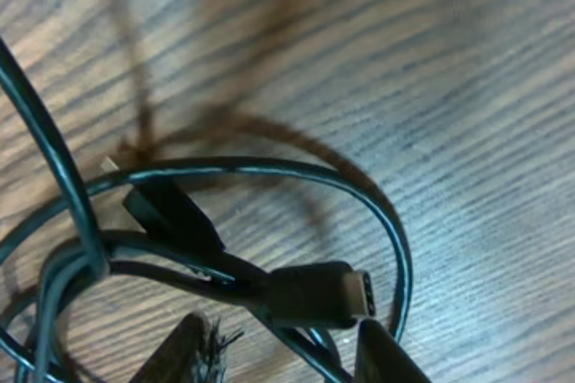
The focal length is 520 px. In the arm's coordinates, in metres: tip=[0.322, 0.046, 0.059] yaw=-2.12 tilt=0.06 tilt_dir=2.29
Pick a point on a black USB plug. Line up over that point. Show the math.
Black USB plug: at (318, 297)
Spot straight below the gripper: (294, 296)
Offset right in the picture ≈ 0.005 m
Offset up in the picture ≈ 0.001 m
Picture right, in the arm's axes = (cos(yaw), sin(yaw)) = (cos(-2.12), sin(-2.12)) = (-0.522, -0.853)
Picture up, in the arm's axes = (-sin(yaw), cos(yaw)) = (0.853, -0.522)
Move = offset right × picture right + offset up × picture up = 0.005 × (-0.522, -0.853) + 0.001 × (0.853, -0.522) = (-0.002, -0.005) m
Target = tip + move = (0.322, 0.046) + (-0.002, -0.005) = (0.320, 0.041) m
Distance to move = √((-0.002)² + (-0.005)²) = 0.005 m
Lined up before the move (within 0.02 m)? 0.005 < 0.02, so yes
